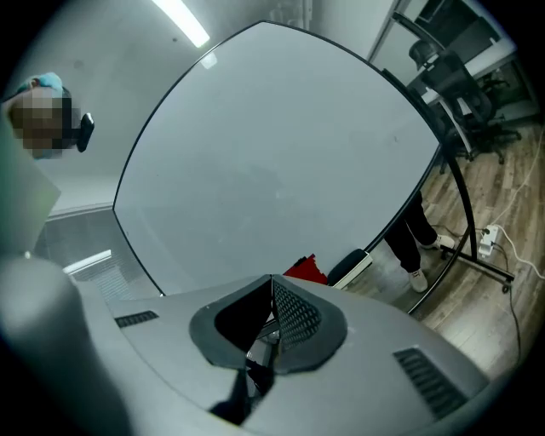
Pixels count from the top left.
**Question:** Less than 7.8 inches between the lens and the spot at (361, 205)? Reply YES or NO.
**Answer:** NO

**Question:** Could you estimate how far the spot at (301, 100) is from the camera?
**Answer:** Approx. 9 inches

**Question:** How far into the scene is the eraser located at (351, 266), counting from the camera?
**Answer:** Approx. 9 inches

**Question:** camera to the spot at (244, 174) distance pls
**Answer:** Approx. 11 inches

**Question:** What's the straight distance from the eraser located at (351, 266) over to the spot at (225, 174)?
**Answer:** Approx. 14 inches

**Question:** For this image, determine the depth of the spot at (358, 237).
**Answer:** Approx. 10 inches

